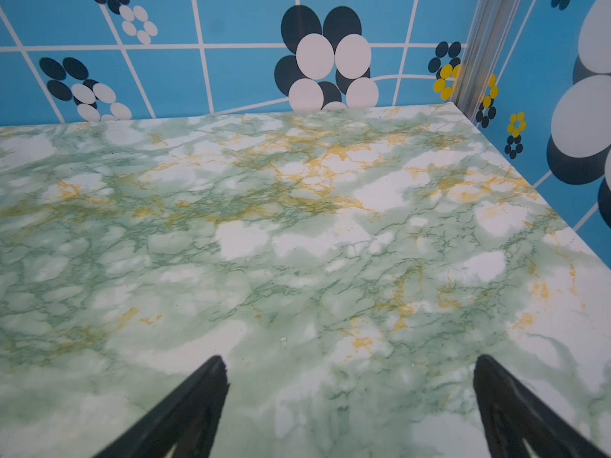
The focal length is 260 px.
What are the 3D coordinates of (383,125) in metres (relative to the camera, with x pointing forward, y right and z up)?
(0.353, 0.114, 0.139)

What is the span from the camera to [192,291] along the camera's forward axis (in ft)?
0.683

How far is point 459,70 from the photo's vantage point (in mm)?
381

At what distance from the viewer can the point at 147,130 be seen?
0.366m

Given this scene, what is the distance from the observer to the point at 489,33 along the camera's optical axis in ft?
1.100

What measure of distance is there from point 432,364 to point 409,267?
0.230 feet

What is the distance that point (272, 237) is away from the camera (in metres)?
0.235

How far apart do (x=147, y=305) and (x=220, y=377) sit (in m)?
0.137

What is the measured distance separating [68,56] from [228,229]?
329mm

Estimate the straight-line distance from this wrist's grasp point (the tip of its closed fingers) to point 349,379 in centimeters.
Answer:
7.6

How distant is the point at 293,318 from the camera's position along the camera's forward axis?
187 millimetres

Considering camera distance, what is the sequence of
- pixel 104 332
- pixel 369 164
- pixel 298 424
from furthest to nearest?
1. pixel 369 164
2. pixel 104 332
3. pixel 298 424

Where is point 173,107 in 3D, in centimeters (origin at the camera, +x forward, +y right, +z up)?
(40.5, -19.0, 16.9)

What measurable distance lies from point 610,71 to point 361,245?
293mm

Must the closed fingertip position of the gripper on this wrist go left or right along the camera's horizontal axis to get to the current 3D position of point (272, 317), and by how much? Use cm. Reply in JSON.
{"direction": "left", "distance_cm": 3.5}

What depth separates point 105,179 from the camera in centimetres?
30.2

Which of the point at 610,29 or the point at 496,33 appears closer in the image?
the point at 610,29

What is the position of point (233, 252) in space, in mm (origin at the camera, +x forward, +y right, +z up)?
(228, -58, -18)

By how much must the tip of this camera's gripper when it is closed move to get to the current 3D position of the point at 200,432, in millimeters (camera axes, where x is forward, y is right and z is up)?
(-8, -45, -11)

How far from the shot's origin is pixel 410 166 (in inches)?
11.39

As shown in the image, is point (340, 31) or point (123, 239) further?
point (340, 31)

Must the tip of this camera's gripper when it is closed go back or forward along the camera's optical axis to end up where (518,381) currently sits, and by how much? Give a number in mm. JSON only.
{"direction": "back", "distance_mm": 25}

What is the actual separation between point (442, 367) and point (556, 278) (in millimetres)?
130

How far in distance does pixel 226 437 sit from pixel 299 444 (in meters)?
0.040

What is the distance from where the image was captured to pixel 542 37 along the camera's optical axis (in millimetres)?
270

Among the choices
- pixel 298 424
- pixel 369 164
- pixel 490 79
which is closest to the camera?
pixel 298 424

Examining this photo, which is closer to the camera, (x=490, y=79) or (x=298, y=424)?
(x=298, y=424)
